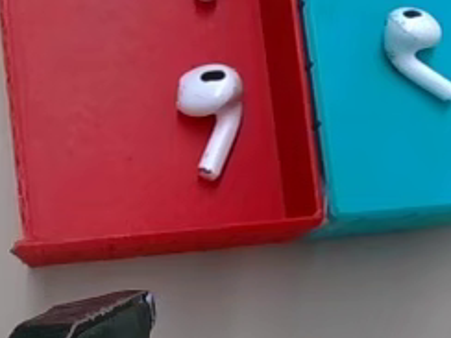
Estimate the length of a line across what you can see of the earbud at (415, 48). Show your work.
Real size ≈ 2.4 cm
Endpoints: (405, 7), (425, 90)
Size in the image = √((425 − 405)² + (90 − 7)²) = 85 px
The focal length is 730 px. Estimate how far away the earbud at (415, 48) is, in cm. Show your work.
Depth = focal length × real size / size in the image = 730 × 2.4 / 85 = 20.6 cm
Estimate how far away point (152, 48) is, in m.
0.20
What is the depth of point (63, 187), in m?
0.18
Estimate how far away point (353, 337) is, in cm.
20.6
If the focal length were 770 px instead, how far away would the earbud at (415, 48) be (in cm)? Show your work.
Depth = focal length × real size / size in the image = 770 × 2.4 / 85 = 21.7 cm
